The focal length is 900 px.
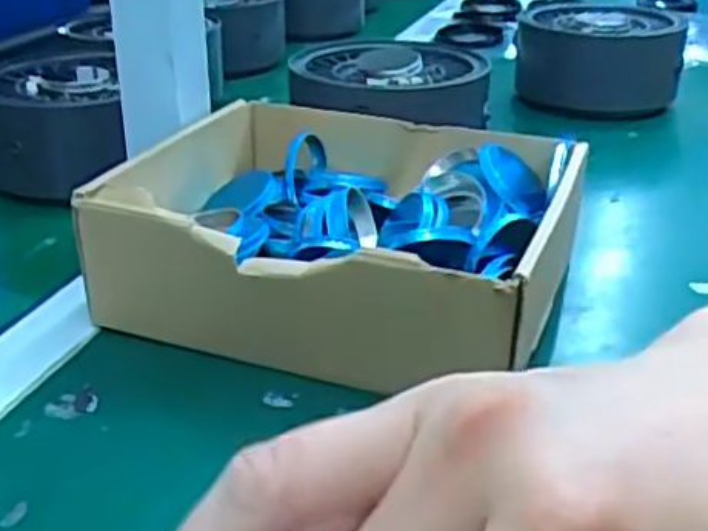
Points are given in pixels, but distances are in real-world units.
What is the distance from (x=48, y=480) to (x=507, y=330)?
183 mm

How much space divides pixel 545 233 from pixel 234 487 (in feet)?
0.80

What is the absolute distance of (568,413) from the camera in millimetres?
166

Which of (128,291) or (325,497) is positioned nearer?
(325,497)

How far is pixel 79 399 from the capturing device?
389 mm

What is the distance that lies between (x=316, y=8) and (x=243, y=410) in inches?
28.16

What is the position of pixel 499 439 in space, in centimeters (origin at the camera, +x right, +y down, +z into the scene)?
(2.6, 3.1, 16.1)

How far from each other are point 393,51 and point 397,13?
63.9cm

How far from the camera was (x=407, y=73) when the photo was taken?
61.8 centimetres

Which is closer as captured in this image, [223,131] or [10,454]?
[10,454]

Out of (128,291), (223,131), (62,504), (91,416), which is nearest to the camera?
(62,504)

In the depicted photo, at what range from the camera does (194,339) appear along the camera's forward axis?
418 millimetres

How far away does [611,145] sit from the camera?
70.8cm

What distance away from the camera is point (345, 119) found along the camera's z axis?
530 millimetres

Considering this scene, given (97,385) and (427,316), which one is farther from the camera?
(97,385)

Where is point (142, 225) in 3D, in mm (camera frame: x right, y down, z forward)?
(-94, -18, 396)

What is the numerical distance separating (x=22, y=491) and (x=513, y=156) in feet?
0.97

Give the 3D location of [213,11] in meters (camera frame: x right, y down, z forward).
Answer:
(-0.131, -0.236, 0.830)

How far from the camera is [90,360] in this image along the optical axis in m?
0.41

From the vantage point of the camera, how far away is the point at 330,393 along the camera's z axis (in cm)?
39.6

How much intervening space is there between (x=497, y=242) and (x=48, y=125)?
316 mm

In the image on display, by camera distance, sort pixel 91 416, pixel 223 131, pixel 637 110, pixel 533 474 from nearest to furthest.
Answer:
pixel 533 474 → pixel 91 416 → pixel 223 131 → pixel 637 110

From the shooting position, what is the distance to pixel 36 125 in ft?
1.86
